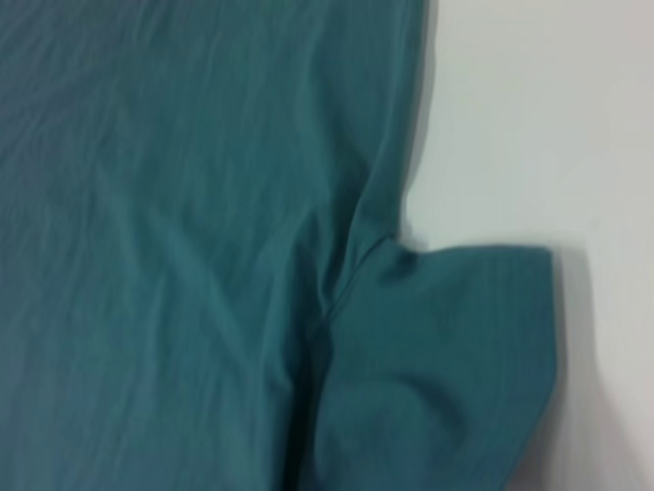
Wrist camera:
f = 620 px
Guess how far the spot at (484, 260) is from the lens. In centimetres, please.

approximately 25.2 cm

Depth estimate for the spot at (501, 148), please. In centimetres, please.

approximately 27.0 cm

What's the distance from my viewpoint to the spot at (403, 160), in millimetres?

approximately 294 mm

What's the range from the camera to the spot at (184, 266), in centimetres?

approximately 34.9 cm

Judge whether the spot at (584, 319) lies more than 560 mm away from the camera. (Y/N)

N

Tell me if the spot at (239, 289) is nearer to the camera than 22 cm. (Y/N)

N

